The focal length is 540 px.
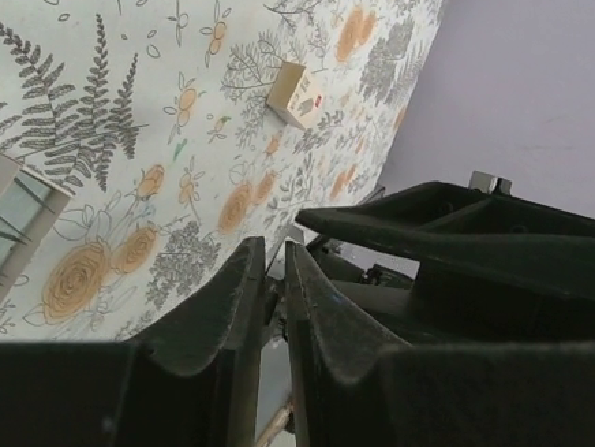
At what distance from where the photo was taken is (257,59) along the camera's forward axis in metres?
0.300

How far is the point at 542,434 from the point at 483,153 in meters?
0.836

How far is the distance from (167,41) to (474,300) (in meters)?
0.162

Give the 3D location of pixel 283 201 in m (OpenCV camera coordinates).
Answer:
(-0.013, -0.019, 0.461)

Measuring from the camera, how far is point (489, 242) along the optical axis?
6.54 inches

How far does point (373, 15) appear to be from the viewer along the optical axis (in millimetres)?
455

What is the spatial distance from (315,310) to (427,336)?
7.8 centimetres

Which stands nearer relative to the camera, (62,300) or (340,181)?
(62,300)

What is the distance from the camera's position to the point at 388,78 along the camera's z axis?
60.5 cm

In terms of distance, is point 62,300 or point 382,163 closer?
point 62,300

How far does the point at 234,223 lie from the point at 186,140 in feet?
0.393

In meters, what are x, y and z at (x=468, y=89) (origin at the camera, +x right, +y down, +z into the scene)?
(0.255, -0.200, 0.793)

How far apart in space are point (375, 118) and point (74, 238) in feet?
1.557

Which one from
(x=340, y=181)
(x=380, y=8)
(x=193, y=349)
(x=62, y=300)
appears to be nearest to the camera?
(x=193, y=349)

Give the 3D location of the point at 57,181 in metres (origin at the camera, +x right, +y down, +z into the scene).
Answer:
(-0.092, -0.016, 0.201)

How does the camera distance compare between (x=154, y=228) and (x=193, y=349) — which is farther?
(x=154, y=228)

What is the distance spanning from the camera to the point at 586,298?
0.527ft

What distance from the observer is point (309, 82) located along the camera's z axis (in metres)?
0.345

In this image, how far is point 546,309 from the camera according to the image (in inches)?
7.49

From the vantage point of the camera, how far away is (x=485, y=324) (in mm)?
198

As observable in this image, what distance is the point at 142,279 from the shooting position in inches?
11.69

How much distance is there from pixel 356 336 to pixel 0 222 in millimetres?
136

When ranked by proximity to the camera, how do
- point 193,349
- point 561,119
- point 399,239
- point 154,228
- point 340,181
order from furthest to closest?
1. point 561,119
2. point 340,181
3. point 154,228
4. point 399,239
5. point 193,349
